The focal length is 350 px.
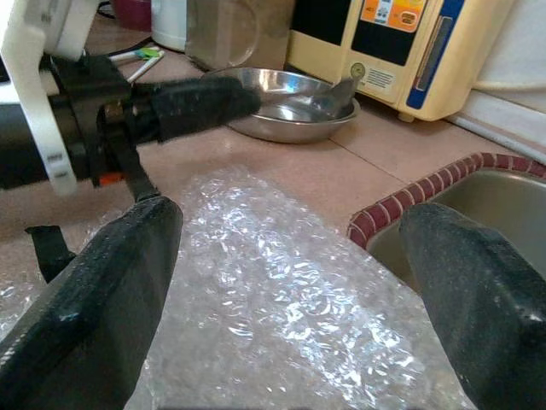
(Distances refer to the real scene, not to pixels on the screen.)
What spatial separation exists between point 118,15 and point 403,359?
66.3 cm

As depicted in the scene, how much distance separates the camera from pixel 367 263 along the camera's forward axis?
5.69 inches

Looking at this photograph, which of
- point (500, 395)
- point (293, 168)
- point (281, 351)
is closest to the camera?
point (500, 395)

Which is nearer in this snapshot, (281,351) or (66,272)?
(66,272)

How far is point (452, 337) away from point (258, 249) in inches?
3.34

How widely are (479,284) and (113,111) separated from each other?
0.575ft

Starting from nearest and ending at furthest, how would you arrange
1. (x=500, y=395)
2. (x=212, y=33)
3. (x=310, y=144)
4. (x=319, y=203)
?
(x=500, y=395) → (x=319, y=203) → (x=310, y=144) → (x=212, y=33)

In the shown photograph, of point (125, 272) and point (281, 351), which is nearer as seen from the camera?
point (125, 272)

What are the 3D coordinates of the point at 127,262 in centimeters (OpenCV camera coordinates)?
(-2.9, 1.3, 6.7)

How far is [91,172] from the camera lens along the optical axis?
172 mm

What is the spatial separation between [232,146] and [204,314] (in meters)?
0.201

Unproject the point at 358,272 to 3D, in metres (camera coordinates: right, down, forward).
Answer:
(0.036, 0.031, 0.142)

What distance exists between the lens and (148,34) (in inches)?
22.95

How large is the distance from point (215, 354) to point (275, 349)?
2.0 cm

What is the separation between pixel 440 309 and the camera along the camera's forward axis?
0.081m

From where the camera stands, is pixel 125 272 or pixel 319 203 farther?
pixel 319 203

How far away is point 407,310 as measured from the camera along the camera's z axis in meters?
0.130

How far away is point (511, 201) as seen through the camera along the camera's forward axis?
37.2 cm

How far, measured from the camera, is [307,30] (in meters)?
0.434

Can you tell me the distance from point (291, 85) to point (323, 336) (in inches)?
13.38

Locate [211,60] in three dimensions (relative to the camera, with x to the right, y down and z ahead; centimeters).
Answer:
(-7.9, -17.8, 43.3)

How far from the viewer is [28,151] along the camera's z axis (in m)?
0.152

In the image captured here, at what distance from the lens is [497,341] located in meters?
0.061
